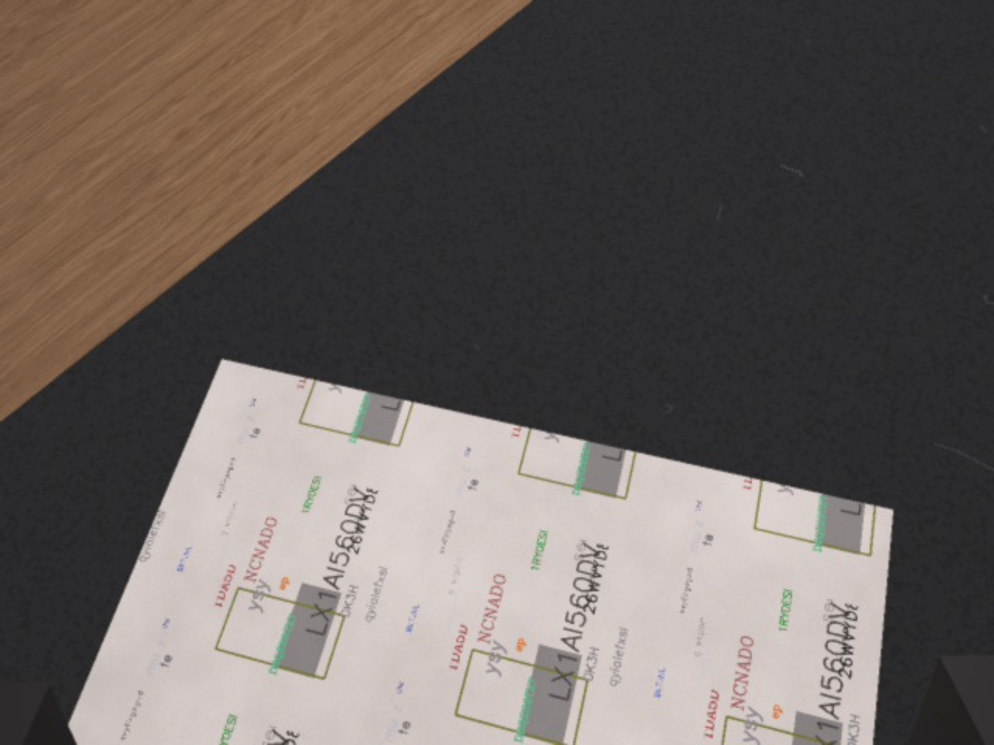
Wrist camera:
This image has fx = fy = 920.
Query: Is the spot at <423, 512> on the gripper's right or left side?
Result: Easy: left.
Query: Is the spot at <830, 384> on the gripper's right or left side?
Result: Easy: right.
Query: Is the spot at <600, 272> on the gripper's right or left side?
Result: Easy: right.
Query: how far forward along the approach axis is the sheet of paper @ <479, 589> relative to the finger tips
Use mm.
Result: Roughly 196 millimetres.
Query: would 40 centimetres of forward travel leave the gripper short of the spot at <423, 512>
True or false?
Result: false
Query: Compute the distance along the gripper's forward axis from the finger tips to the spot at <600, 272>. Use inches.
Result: The spot at <600, 272> is 12.5 inches ahead.
